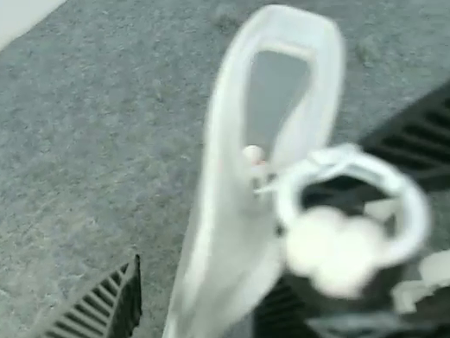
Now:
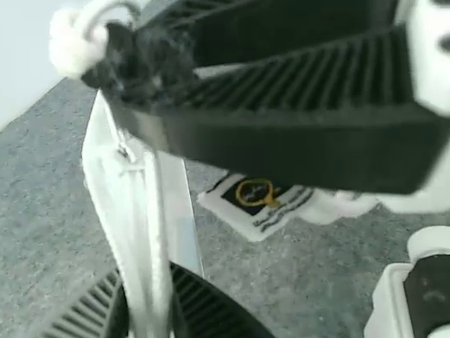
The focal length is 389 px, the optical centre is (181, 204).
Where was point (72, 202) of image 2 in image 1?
[77, 140]
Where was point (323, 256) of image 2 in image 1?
hidden
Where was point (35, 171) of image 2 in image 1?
[38, 101]
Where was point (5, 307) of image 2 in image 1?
[3, 245]
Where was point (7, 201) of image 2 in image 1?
[7, 131]
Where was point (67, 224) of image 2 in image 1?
[70, 164]
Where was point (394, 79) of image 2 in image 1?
on the gripper
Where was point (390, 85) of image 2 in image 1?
on the gripper
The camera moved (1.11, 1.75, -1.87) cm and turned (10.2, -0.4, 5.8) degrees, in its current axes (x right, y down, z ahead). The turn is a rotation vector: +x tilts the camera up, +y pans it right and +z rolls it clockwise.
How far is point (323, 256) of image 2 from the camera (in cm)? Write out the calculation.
In image 1: hidden, so can't triangulate
Estimated depth ≈ 28.9 cm
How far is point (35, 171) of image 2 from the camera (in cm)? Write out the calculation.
In image 1: (38, 101)
Lens distortion: small
With the camera's turn undone = (38, 101) rotated by (-10.2, 0.4, -5.8) degrees = (39, 187)
Shift in y = 187 - 171 = 16 px
Pixels from centre = 187 - 204 = -17 px
Depth = (focal length × move down - pixels from centre × move ahead) / shift = (389 × 1.75 - (-17) × (-1.87)) / 16 = (680.75 - 31.79) / 16 = 648.96 / 16 = 40.6 cm
